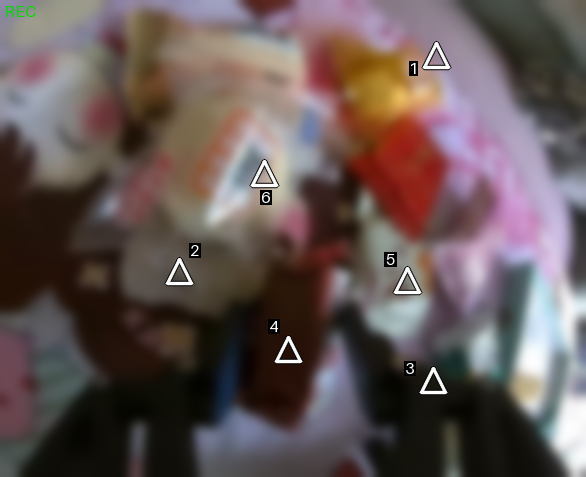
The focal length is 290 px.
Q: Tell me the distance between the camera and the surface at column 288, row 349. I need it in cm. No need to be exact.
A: I'd estimate 10 centimeters.
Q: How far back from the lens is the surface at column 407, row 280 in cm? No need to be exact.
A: Looks like 15 centimeters.
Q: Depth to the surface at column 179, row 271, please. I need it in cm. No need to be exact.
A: Depth: 12 centimeters.
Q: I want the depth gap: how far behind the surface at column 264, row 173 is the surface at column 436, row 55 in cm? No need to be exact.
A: About 20 centimeters.
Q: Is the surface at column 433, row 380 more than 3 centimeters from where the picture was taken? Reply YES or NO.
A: YES.
